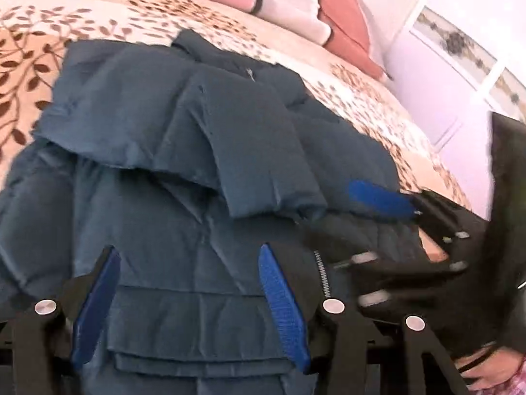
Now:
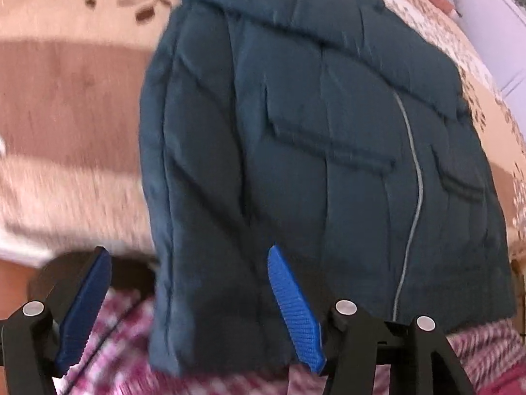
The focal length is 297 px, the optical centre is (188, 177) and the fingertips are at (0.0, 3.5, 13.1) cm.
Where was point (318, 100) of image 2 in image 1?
[189, 295]
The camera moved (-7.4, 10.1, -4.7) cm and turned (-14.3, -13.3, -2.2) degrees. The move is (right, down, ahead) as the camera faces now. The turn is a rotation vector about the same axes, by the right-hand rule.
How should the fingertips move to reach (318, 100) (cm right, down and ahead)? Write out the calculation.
In image 1: (189, 295)
Lens distortion: too large to triangulate
Depth ~ 24.0 cm
Right of the camera ~ 11.6 cm
Down from the camera ~ -6.8 cm
From the fingertips = (right, down, depth) - fingertips = (11.6, -6.8, 24.0) - (0.0, 3.5, 13.1) = (11.6, -10.3, 10.9) cm
Between the fingers? no
